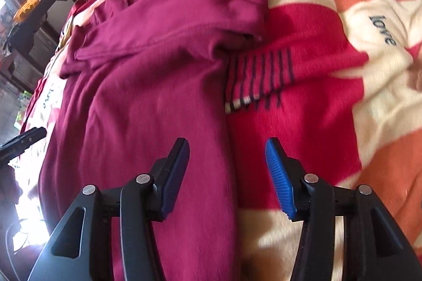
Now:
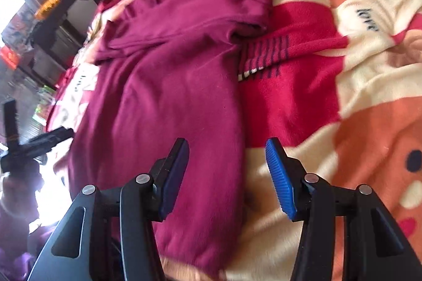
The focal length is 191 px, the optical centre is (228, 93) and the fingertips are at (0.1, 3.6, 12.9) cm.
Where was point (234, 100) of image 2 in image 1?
[221, 143]
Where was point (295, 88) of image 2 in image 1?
[304, 127]
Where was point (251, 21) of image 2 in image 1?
[241, 29]
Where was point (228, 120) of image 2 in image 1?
[214, 172]
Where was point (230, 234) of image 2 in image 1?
out of view
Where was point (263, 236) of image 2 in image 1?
out of view
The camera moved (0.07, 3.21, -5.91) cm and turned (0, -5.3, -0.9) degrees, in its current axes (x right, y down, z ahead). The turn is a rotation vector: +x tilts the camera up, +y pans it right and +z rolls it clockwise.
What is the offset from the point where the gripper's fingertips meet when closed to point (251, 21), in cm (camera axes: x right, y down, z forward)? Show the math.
Same point in image 1: (241, 29)
Lens distortion: too large to triangulate
Depth by eye ~ 23.5 cm
Right of the camera ~ 3.0 cm
Down from the camera ~ -9.3 cm
Offset = (right, down, depth) - fingertips = (3.0, -9.3, 23.5) - (0.1, 3.6, 12.9) = (2.9, -12.9, 10.6) cm
Between the fingers? no
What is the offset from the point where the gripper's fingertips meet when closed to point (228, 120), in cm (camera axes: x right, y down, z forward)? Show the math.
Same point in image 1: (214, 172)
Lens distortion: too large to triangulate
Depth by eye ~ 19.1 cm
Right of the camera = (x - centre x) * depth / focal length = (228 - 228) * 19.1 / 191 = 0.0 cm
Down from the camera = (y - centre y) * depth / focal length = (120 - 93) * 19.1 / 191 = 2.7 cm
Offset = (right, down, depth) - fingertips = (0.0, 2.7, 19.1) - (0.1, 3.6, 12.9) = (-0.1, -0.9, 6.2) cm
Between the fingers? no
